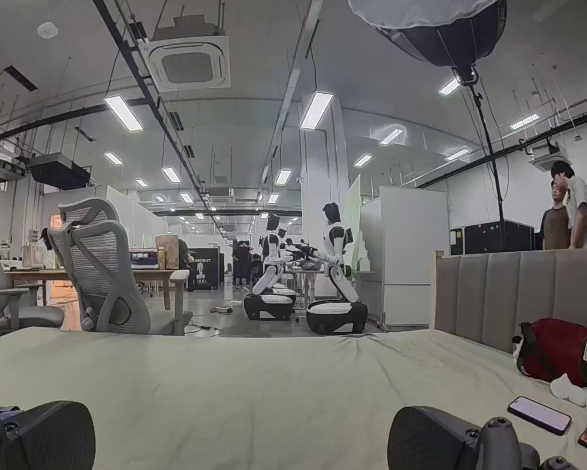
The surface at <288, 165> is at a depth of 735 cm.
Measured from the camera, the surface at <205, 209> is 726 cm away.
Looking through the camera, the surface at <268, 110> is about 631 cm away.
